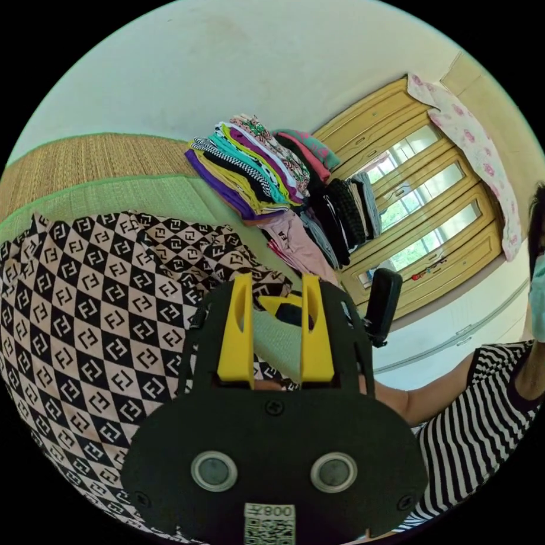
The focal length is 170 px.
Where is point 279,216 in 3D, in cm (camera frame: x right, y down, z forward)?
(3.4, -25.6, 74.2)

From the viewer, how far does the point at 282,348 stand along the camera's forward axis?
41.1 centimetres

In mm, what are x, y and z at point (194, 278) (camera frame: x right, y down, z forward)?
(-158, 10, 315)

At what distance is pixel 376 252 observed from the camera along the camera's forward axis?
1.377 m

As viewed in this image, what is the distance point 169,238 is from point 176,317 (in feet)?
0.601

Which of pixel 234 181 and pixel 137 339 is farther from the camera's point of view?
pixel 234 181

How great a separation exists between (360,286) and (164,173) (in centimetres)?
171.3

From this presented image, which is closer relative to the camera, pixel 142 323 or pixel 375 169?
pixel 142 323

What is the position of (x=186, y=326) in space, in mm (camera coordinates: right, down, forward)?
(-154, 94, 265)

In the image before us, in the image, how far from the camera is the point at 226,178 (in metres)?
0.519

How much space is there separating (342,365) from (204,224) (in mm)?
467

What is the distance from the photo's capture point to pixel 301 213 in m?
1.005

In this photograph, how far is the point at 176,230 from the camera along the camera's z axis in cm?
35.1

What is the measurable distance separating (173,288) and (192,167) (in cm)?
51.1

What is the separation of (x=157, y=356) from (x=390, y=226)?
1720 mm

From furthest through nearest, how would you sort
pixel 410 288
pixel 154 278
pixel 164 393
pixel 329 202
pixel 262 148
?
pixel 410 288 → pixel 329 202 → pixel 262 148 → pixel 154 278 → pixel 164 393

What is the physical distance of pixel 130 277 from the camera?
22.9 cm

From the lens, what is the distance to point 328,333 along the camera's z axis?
0.076 metres

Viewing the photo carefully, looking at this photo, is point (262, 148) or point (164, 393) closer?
point (164, 393)

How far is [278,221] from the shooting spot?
71.2cm

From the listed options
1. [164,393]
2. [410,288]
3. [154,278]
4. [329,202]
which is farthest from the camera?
[410,288]

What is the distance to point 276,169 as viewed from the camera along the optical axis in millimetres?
479

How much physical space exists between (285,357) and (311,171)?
1040mm
